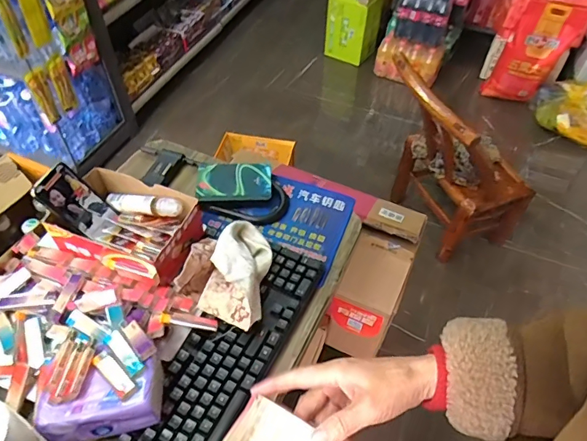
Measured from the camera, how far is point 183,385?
0.595 metres

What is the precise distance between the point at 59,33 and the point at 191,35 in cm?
80.6

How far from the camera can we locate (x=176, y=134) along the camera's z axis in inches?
81.31

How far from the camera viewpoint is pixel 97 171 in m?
0.743

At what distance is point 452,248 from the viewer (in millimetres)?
1532

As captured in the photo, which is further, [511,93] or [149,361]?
[511,93]

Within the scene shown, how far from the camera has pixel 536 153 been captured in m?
1.980

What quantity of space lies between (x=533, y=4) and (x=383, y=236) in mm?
1411

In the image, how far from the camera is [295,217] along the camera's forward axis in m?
0.807

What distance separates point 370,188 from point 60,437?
2.233m

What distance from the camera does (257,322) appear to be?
0.652 meters

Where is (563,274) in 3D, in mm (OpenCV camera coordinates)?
(947, 189, 1560)

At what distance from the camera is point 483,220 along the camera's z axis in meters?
1.451

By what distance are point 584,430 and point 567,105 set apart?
6.514 feet

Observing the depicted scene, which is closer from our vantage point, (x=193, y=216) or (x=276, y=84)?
(x=193, y=216)

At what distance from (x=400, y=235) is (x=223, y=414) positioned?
588mm

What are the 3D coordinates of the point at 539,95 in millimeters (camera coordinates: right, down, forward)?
(1091, -555, 1972)

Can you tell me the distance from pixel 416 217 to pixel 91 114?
1.284 m

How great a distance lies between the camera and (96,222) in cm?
71.2

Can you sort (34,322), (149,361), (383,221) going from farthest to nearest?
(383,221), (34,322), (149,361)

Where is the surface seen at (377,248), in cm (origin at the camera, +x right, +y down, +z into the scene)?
(18.7, 6.2, 98.9)

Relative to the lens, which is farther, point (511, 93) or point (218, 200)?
point (511, 93)

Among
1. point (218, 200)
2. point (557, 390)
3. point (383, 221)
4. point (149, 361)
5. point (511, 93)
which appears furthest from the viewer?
point (511, 93)
